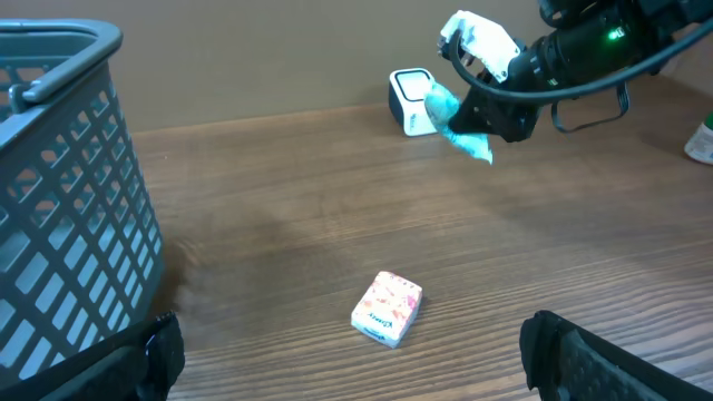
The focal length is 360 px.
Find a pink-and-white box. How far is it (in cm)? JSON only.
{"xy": [384, 312], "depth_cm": 39.6}
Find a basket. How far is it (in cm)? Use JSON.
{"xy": [80, 233], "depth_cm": 27.7}
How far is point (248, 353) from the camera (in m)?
0.39
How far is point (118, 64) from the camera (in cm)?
64.3
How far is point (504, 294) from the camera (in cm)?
43.9
